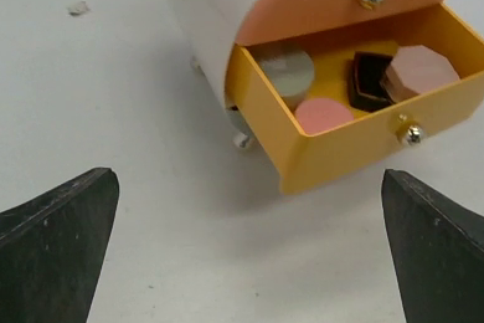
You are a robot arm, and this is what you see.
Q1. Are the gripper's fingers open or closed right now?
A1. The gripper is open, with its two fingers spread wide apart.

Q2. Based on this wrist cam shot, is the pink round compact seen at (324,114) left of where the TCP is now?
A2. no

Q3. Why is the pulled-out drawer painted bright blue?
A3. The pulled-out drawer is actually yellow-orange, not blue.

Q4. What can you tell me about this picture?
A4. A small toy-like cabinet sits on a pale surface with a drawer pulled out, showing a few round and angular pieces inside, while two dark gripper fingers reach in from the sides.

